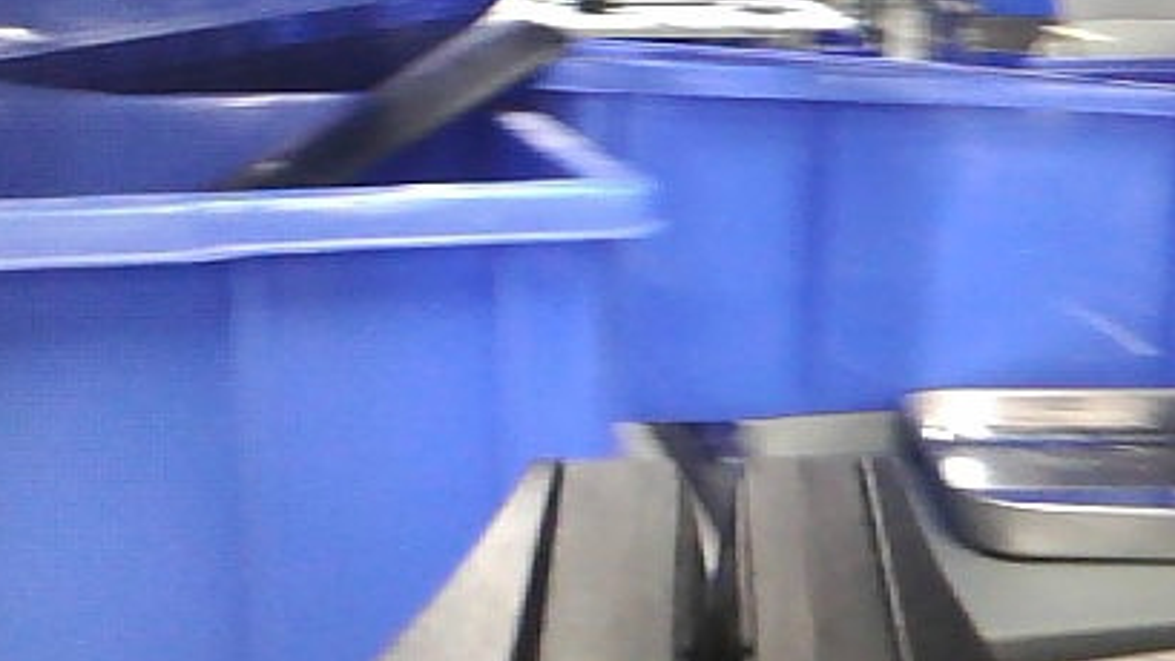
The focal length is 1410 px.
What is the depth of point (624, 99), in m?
0.661
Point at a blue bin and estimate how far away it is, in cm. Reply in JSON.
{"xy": [889, 231], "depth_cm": 67.2}
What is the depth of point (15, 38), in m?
0.768
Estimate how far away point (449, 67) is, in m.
0.678
